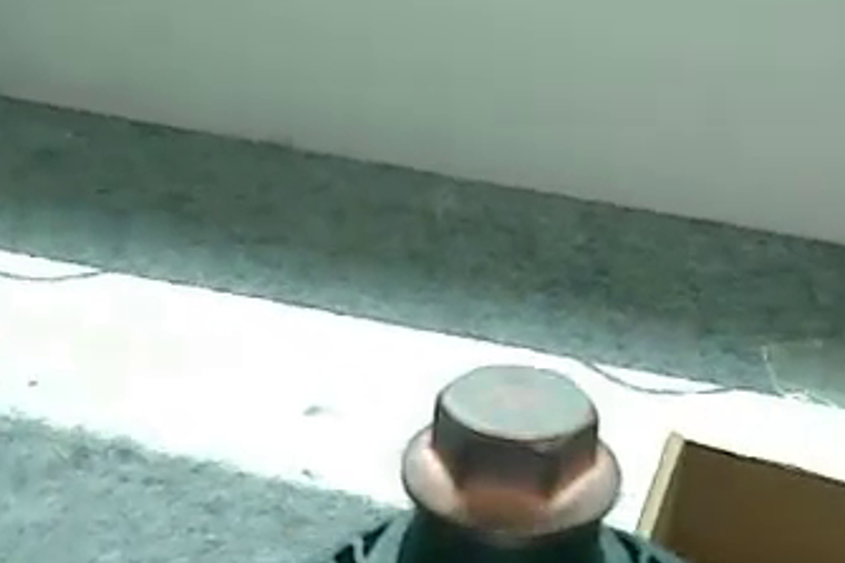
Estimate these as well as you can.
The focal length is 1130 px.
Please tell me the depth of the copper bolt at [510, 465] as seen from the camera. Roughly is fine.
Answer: 0.10 m
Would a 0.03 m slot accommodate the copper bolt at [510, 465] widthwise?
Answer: yes
